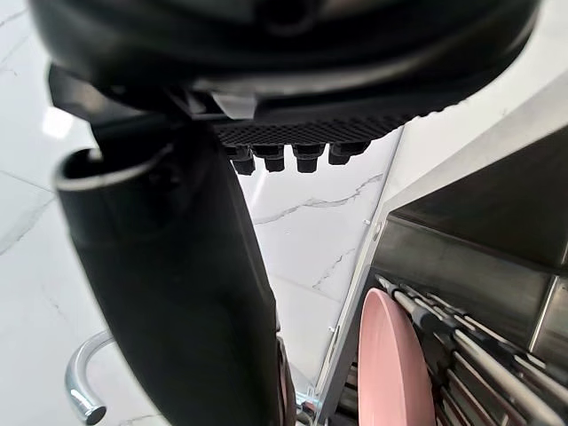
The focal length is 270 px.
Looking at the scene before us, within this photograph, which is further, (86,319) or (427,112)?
(86,319)

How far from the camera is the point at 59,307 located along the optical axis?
0.612 m

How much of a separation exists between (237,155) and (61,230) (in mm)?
735

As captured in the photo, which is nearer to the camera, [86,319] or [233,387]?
[233,387]

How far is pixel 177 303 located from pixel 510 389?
0.132m

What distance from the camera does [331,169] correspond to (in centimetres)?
52.6

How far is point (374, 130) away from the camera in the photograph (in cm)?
7.4

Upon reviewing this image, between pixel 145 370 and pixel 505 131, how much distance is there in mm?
141

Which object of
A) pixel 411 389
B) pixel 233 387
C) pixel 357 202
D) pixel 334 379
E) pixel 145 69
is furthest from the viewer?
pixel 357 202

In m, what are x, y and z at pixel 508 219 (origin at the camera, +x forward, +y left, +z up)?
(0.186, -0.156, -0.001)

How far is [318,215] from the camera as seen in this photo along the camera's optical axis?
524 millimetres

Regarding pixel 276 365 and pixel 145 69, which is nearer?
pixel 145 69

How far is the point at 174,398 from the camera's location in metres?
0.063

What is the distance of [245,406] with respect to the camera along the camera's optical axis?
69 millimetres

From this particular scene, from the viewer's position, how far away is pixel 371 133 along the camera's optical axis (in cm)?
7.8

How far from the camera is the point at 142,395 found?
0.549 metres

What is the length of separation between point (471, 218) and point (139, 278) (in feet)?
0.819

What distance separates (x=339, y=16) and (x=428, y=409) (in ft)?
0.679

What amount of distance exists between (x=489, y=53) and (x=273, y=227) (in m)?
0.499

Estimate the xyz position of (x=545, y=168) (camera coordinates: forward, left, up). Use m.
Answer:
(0.103, -0.102, 0.019)

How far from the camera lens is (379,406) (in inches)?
11.15

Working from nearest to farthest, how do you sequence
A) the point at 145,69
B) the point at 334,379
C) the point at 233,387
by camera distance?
1. the point at 145,69
2. the point at 233,387
3. the point at 334,379

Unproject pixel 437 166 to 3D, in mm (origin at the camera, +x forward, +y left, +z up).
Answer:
(189, -107, 36)
